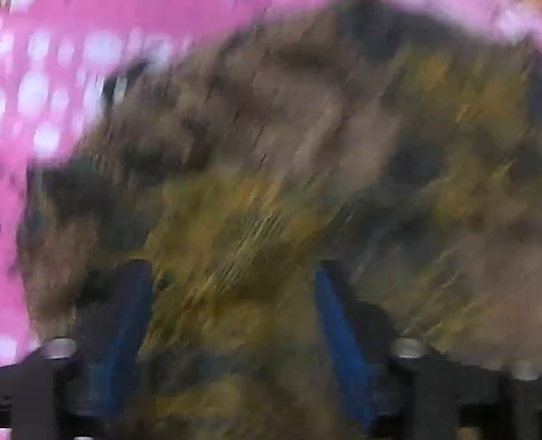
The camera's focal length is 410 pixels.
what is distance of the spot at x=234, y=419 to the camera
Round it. 12 cm.
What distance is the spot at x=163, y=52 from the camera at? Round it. 17 cm.
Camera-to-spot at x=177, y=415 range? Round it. 11 cm.
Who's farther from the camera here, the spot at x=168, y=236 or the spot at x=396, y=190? The spot at x=396, y=190.
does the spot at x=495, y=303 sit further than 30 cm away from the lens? Nope.
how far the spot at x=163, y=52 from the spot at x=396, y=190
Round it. 12 cm.
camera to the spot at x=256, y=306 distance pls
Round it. 14 cm.
